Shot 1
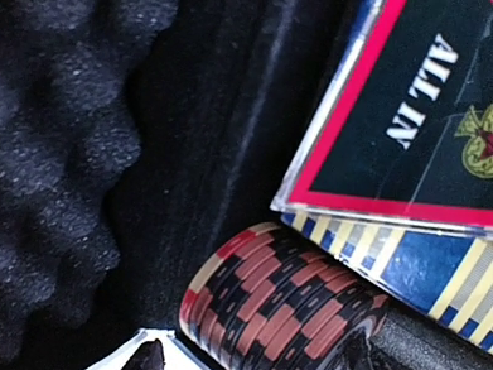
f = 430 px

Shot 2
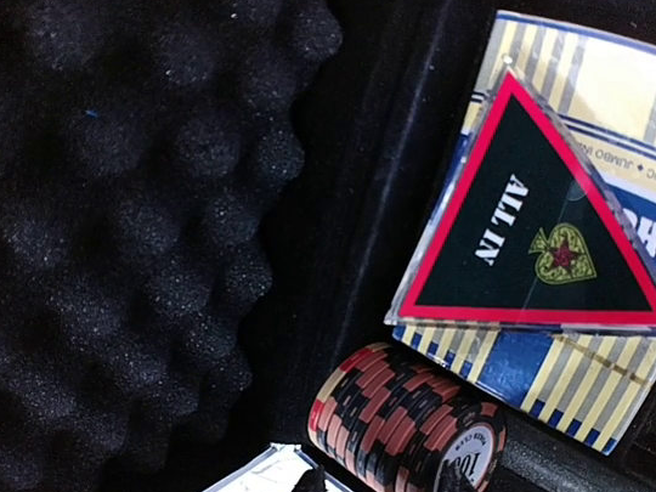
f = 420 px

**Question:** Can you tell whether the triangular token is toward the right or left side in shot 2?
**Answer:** Right

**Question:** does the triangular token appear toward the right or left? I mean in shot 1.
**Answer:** Right

